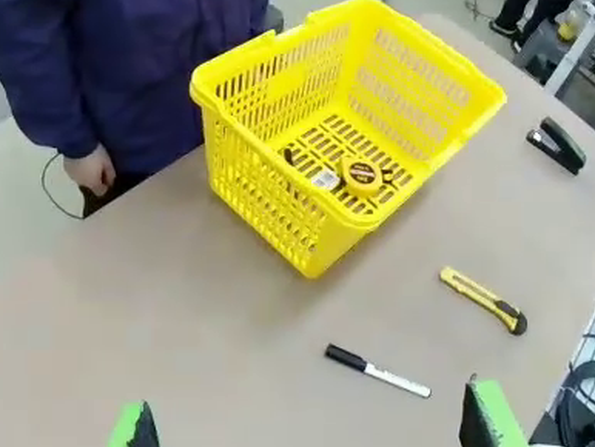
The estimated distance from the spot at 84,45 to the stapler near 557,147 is 33 in.
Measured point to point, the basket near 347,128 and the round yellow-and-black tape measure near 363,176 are 4 in apart.
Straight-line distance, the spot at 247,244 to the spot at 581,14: 91 in.
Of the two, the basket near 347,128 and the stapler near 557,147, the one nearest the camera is the basket.
